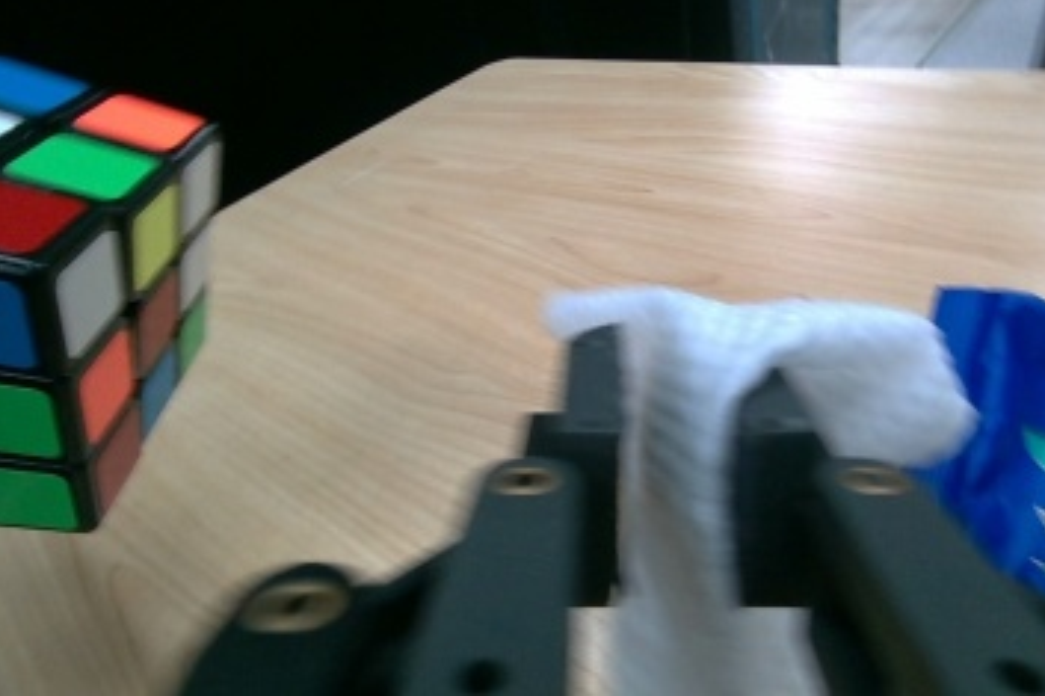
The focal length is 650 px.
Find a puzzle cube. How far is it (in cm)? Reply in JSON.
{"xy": [102, 161], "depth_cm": 9.9}
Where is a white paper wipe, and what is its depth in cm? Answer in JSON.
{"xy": [859, 356], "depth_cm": 10.1}
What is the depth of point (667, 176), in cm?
36.3
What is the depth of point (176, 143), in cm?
11.2
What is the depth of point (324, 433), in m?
0.256
